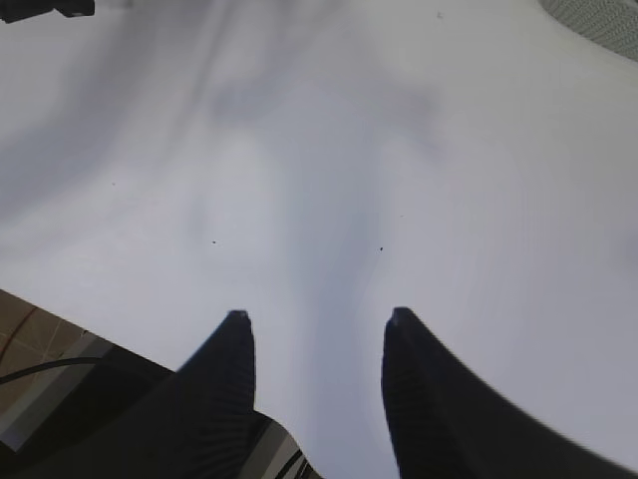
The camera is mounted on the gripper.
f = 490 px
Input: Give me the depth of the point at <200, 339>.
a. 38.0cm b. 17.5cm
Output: a.
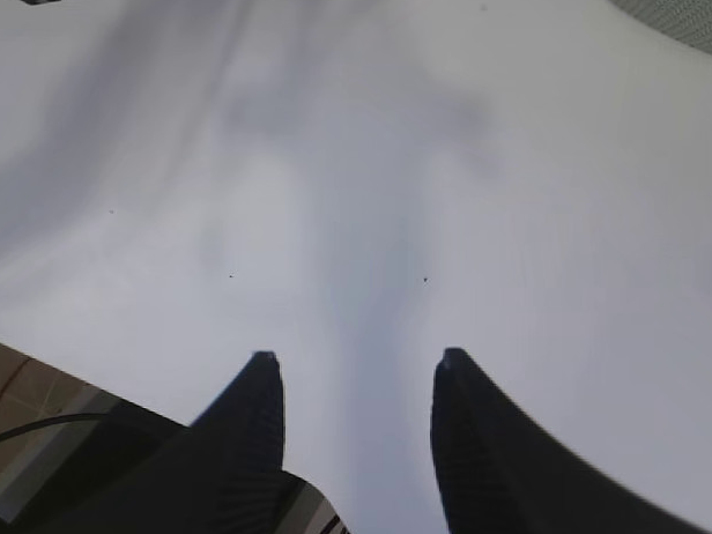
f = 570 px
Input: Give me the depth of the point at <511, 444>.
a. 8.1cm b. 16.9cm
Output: a.
